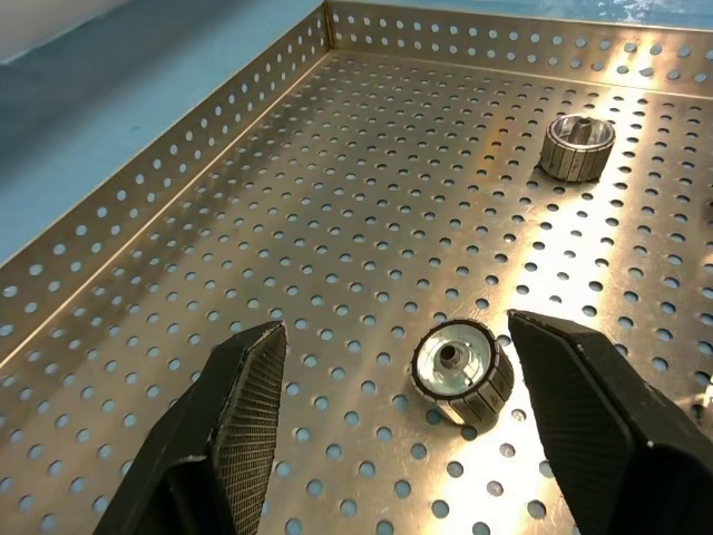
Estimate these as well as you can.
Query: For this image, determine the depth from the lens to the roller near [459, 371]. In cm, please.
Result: 17.8 centimetres.
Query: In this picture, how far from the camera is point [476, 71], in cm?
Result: 37.5 centimetres.
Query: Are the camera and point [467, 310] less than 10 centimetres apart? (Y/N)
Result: N.
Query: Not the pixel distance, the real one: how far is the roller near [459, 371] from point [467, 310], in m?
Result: 0.056 metres.
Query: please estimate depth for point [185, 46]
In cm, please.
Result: 47.8 centimetres.
